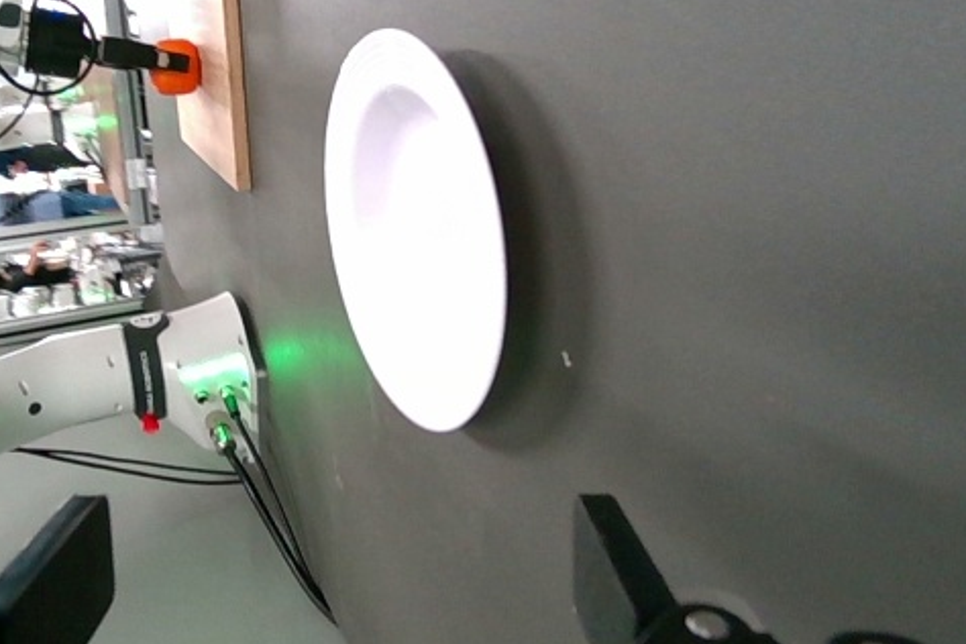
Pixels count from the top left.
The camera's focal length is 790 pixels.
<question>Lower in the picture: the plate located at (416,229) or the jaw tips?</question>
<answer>the jaw tips</answer>
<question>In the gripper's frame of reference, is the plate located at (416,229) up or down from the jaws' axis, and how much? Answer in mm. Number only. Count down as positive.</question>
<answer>-32</answer>
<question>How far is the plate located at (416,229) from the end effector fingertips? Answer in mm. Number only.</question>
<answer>313</answer>
